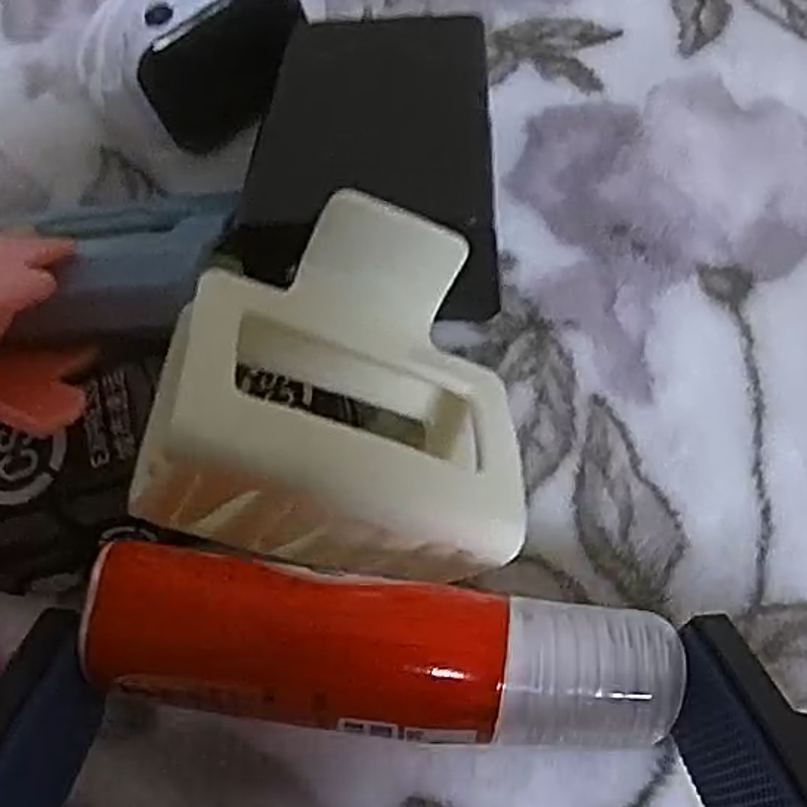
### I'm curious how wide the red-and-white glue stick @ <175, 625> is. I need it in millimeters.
Close to 19 millimeters.

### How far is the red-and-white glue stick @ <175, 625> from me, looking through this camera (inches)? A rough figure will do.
Approximately 4 inches.

